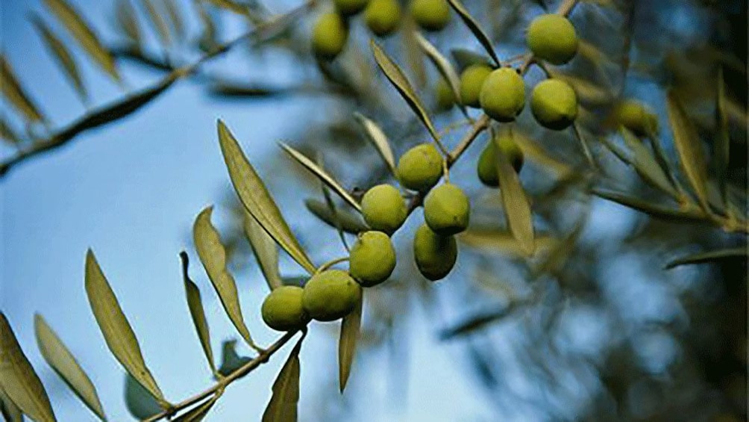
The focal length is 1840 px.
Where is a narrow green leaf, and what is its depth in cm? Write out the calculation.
Location: (117, 327)
Endpoints: (86, 252), (162, 403)
Size in pixels = √((162 − 86)² + (403 − 252)²) = 169 px
True size ≈ 5.4 cm
Depth = focal length × true size ÷ size in pixels = 1840 × 5.4 ÷ 169 = 58.8 cm
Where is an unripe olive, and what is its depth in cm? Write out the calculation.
Location: (330, 295)
Endpoints: (302, 305), (360, 285)
Size in pixels = √((360 − 302)² + (305 − 285)²) = 61 px
True size ≈ 1.9 cm
Depth = focal length × true size ÷ size in pixels = 1840 × 1.9 ÷ 61 = 57.3 cm
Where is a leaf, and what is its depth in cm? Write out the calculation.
Location: (258, 198)
Endpoints: (218, 123), (309, 272)
Size in pixels = √((309 − 218)² + (272 − 123)²) = 175 px
True size ≈ 5.7 cm
Depth = focal length × true size ÷ size in pixels = 1840 × 5.7 ÷ 175 = 59.9 cm
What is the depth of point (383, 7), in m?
0.744
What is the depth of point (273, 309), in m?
0.574
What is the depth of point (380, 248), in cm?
57.3
